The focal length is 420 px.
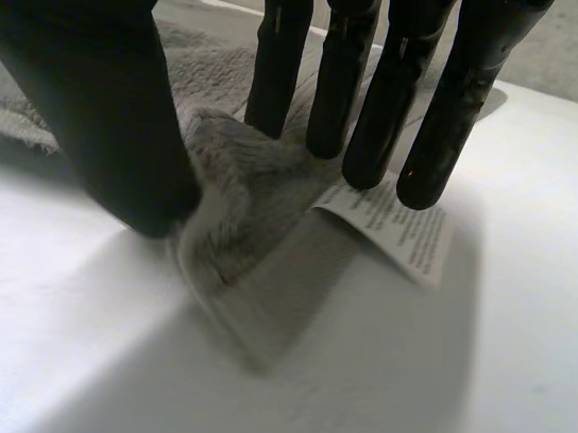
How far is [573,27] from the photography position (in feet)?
1.576

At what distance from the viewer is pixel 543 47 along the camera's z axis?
0.500m

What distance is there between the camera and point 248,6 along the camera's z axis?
2.131ft

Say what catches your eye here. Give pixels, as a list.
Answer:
- care label (400,230)

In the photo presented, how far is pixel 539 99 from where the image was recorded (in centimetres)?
48.0
